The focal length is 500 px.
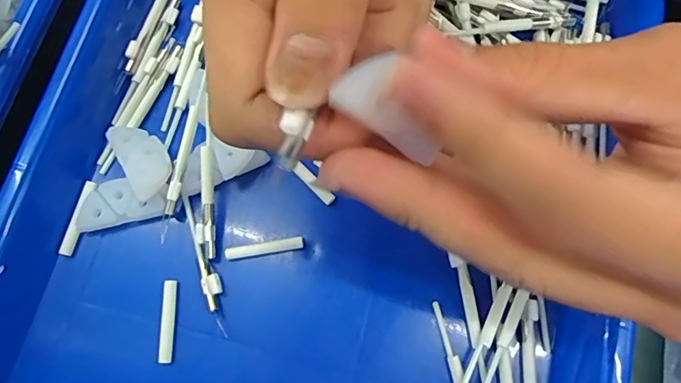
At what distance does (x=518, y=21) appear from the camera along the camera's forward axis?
0.23 metres

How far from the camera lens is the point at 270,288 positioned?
0.712 feet

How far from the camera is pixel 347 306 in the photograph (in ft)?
0.70

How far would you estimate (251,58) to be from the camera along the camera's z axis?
121mm

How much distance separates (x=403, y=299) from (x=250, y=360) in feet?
0.23

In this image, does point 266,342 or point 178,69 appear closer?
point 266,342

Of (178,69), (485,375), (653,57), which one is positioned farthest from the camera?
(178,69)

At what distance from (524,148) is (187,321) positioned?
16.3 centimetres

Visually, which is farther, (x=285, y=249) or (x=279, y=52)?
(x=285, y=249)

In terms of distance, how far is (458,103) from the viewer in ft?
0.34

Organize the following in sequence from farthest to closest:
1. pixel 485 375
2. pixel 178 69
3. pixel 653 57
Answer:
pixel 178 69 → pixel 485 375 → pixel 653 57

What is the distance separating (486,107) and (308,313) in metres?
0.14

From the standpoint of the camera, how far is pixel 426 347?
20.6 centimetres

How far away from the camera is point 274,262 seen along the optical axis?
0.22m

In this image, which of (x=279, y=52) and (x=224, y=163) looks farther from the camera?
(x=224, y=163)

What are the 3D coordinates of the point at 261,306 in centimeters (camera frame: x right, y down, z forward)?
(-3.4, 4.9, 21.5)

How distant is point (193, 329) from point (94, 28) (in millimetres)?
141

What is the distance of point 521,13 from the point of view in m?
0.23

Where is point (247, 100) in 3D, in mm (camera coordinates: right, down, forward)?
(-22, -22, 121)

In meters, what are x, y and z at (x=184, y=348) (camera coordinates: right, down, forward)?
(-0.065, 0.065, 0.209)

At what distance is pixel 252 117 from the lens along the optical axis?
122 millimetres

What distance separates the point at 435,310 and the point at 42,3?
8.55 inches
